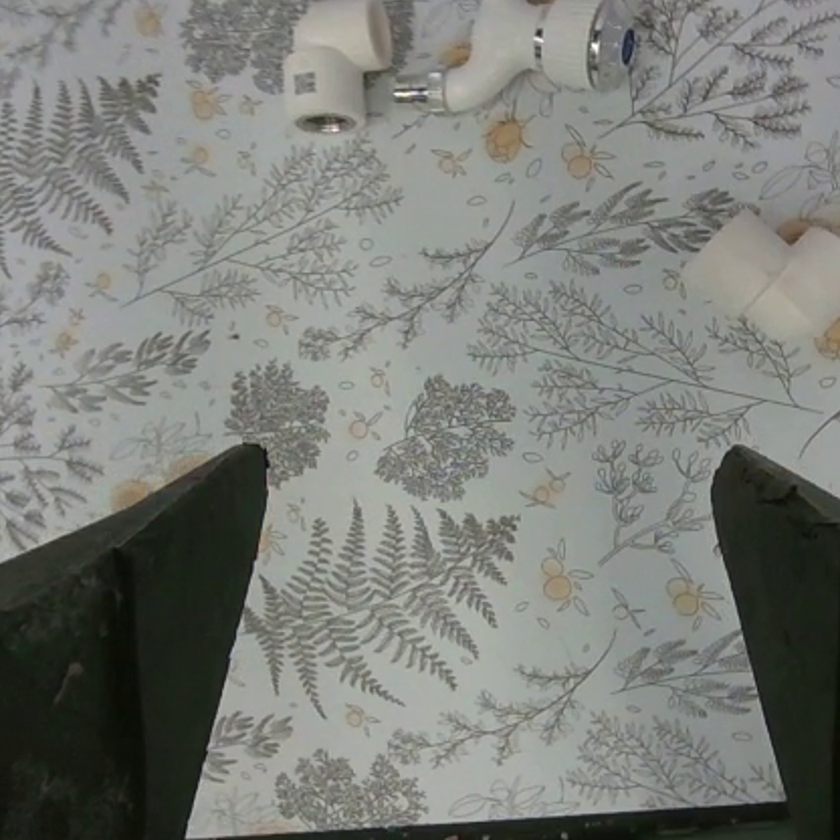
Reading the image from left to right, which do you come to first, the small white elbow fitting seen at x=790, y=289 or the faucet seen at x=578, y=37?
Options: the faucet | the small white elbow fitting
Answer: the faucet
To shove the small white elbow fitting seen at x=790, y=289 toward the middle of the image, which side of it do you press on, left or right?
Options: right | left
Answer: right
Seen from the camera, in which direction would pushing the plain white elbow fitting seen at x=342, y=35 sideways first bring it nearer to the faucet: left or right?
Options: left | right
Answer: right
